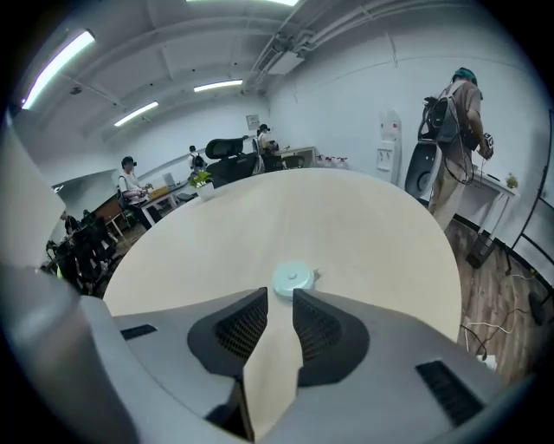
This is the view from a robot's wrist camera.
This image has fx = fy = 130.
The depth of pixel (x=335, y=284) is 5.6in.
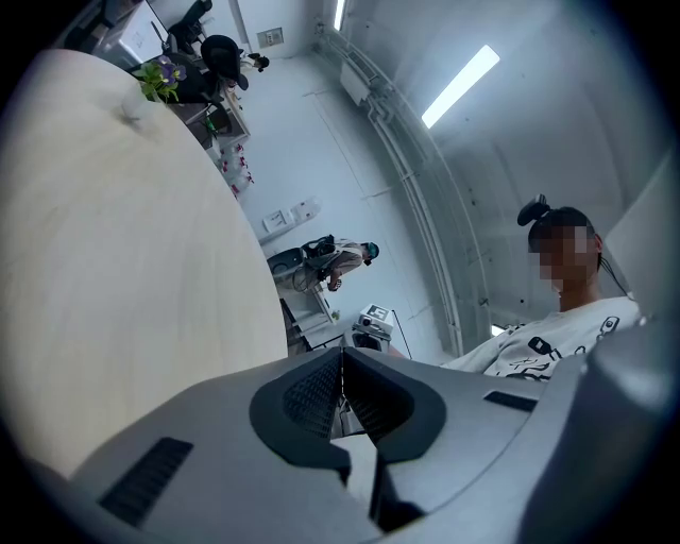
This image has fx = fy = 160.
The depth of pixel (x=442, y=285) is 116.3in.
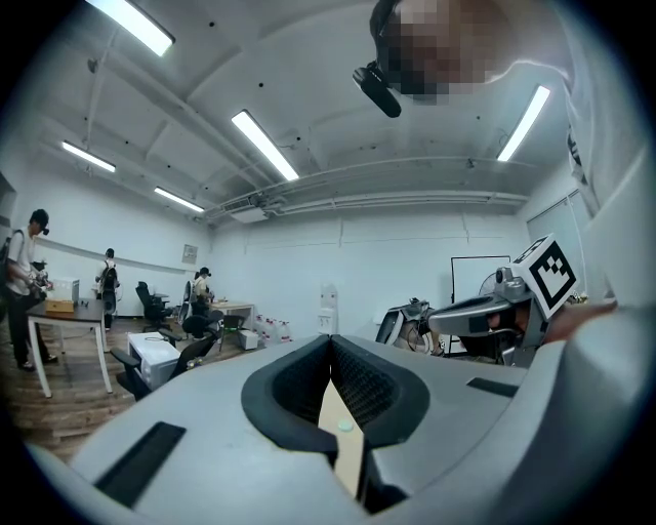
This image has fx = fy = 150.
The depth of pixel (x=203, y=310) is 109.9in.
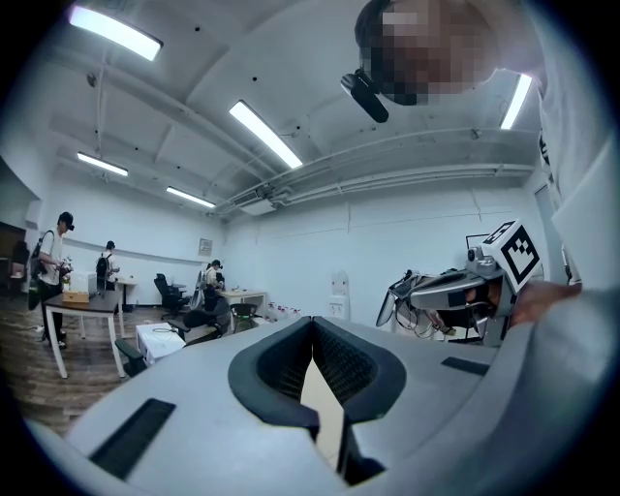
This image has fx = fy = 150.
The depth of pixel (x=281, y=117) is 84.6in.
